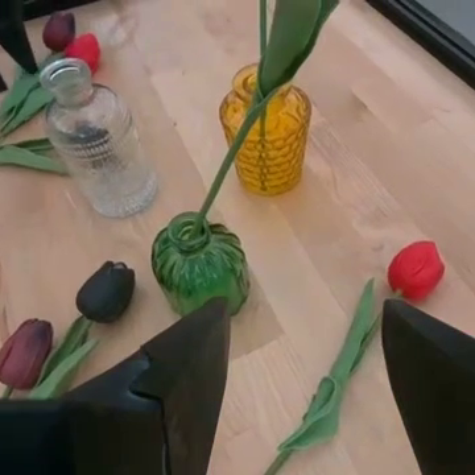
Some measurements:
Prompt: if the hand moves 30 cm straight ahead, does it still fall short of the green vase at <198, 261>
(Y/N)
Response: N

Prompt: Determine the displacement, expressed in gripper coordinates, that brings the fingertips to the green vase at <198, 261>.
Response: It's 6 cm to the left, 5 cm down and 16 cm forward.

